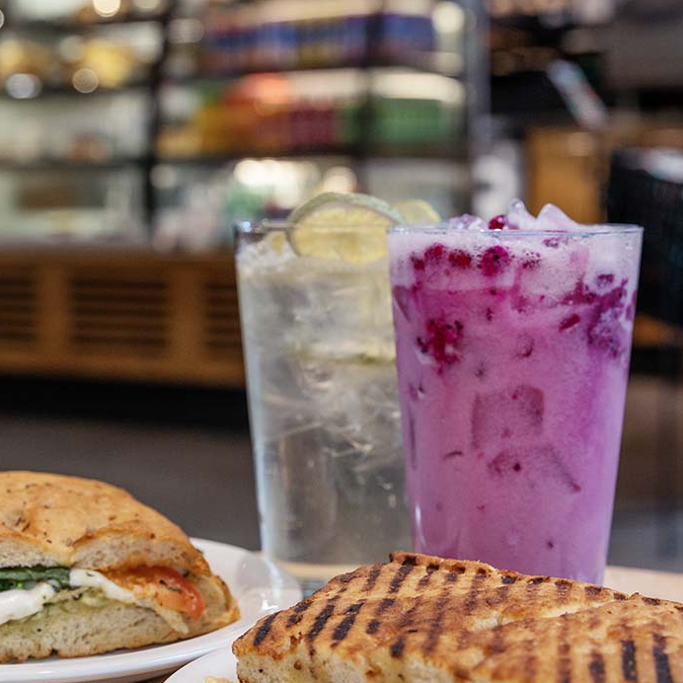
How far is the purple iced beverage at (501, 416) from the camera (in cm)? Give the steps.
Endpoints: (520, 205), (520, 573)
Physical size ≈ 31.5 cm
Apparent size = 573 - 205 = 368 px
Focal length ≈ 1300 px
Depth = focal length · physical size / apparent size = 1300 · 31.5 / 368 = 111.3 cm
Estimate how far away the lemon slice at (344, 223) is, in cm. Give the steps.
Endpoints: (296, 210), (401, 222)
Physical size ≈ 10.1 cm
Apparent size = √((401 - 296)² + (222 - 210)²) = 106 px
Depth = focal length · physical size / apparent size = 1300 · 10.1 / 106 = 123.9 cm
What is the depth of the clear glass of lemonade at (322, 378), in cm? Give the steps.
Endpoints: (303, 217), (336, 575)
Physical size ≈ 35.7 cm
Apparent size = √((336 - 303)² + (575 - 217)²) = 360 px
Depth = focal length · physical size / apparent size = 1300 · 35.7 / 360 = 128.9 cm
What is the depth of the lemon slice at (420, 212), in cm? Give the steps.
Endpoints: (396, 211), (437, 212)
Physical size ≈ 4.1 cm
Apparent size = √((437 - 396)² + (212 - 211)²) = 41 px
Depth = focal length · physical size / apparent size = 1300 · 4.1 / 41 = 130.0 cm
